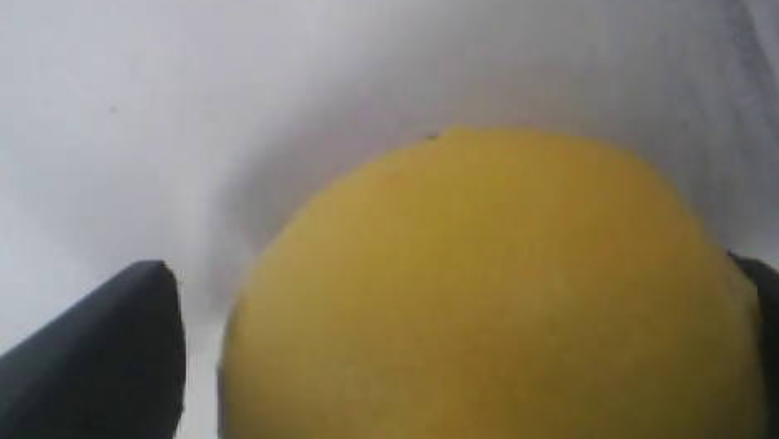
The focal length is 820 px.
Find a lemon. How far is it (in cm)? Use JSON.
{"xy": [492, 336], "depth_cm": 8.1}
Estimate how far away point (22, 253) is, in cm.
12.2
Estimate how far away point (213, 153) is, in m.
0.120
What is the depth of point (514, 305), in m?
0.082
